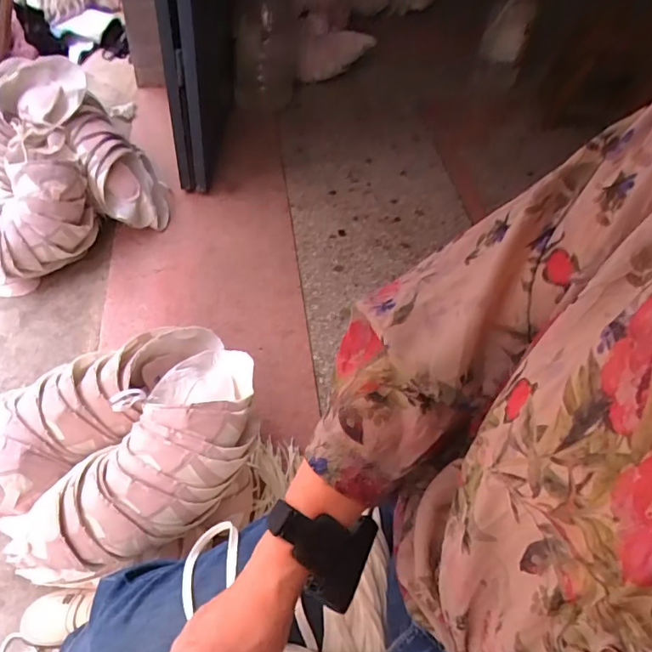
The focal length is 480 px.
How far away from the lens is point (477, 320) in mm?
276

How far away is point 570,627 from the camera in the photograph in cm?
19.6

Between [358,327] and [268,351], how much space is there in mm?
787

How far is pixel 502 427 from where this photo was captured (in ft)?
0.768

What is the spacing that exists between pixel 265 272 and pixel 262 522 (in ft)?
3.095

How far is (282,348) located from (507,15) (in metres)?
1.575

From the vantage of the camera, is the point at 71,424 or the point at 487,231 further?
the point at 71,424

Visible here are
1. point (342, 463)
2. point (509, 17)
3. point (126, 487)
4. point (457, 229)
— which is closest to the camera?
point (342, 463)

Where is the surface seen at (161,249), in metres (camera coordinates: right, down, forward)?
(-0.463, -0.205, 1.318)

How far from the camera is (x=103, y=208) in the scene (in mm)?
1282

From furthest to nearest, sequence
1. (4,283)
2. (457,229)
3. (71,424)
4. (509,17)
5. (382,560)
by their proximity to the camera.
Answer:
(509,17) > (457,229) > (4,283) > (71,424) > (382,560)

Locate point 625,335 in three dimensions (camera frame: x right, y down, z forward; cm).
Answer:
(10.8, 0.5, 19.3)

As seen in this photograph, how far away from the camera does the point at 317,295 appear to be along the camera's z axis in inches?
50.42

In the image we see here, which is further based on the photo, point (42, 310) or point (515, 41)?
point (515, 41)

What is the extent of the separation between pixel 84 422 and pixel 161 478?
171 millimetres

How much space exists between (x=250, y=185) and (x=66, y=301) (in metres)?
0.646

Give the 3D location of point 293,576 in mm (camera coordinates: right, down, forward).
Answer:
(-21, 161, 288)

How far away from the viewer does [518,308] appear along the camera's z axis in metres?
0.271

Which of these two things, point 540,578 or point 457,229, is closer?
point 540,578

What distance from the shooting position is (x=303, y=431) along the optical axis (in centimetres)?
102.5

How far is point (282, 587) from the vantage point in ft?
0.936

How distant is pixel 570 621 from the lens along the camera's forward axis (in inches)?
7.76

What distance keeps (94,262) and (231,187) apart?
478 millimetres
